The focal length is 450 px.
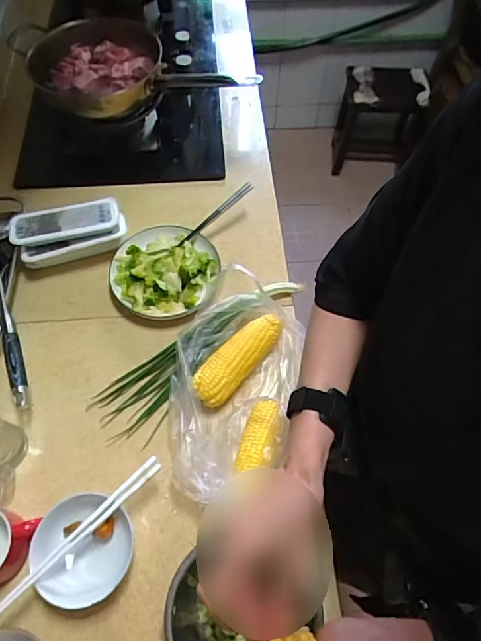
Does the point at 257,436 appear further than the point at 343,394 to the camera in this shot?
Yes

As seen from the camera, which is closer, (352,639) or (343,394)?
(352,639)

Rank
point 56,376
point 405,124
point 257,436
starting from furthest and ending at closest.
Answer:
point 405,124, point 56,376, point 257,436

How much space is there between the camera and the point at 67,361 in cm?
70.9

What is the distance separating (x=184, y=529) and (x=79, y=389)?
0.257 m

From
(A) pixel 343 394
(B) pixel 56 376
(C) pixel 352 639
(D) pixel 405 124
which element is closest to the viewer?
(C) pixel 352 639

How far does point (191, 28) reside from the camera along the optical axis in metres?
1.062

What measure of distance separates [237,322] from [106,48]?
0.520 m

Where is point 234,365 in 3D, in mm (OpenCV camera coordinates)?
(-9, 65, 655)

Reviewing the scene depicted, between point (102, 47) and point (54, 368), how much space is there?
54.6 cm

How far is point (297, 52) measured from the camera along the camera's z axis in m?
1.753

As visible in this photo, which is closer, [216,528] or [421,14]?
[216,528]

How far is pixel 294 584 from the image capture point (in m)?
0.357

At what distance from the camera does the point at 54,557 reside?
1.754ft

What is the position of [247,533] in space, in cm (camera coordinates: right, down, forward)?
(0.6, 17.3, 36.6)

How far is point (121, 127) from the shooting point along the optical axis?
0.883 m

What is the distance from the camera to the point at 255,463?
58.5 centimetres

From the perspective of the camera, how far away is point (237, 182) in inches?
33.83

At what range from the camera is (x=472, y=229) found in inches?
11.33

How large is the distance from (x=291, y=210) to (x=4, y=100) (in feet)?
3.641

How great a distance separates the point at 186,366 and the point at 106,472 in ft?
0.608

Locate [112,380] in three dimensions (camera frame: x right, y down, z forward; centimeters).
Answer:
(-19.6, 9.2, 69.7)

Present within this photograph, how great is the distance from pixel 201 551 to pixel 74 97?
0.809 meters
